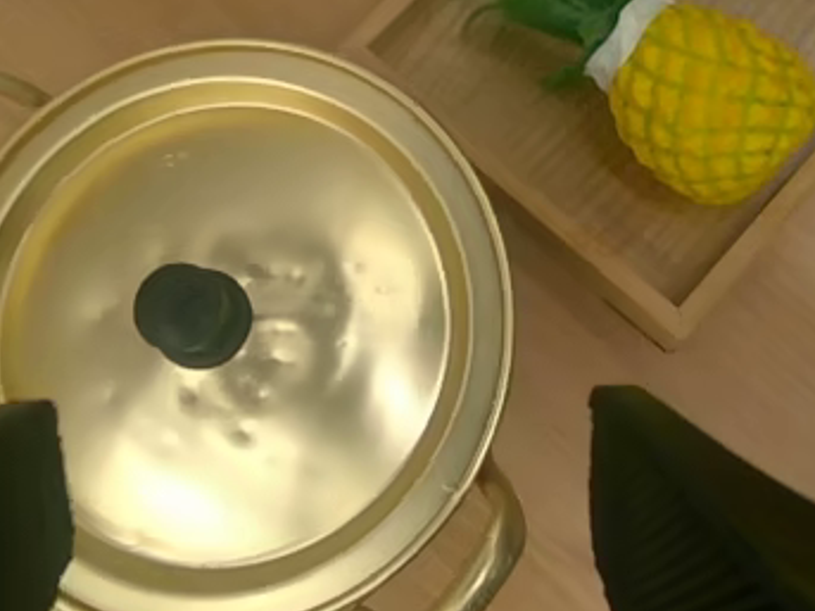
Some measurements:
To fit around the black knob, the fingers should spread 3 centimeters.
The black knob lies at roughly 23 centimeters from the camera.
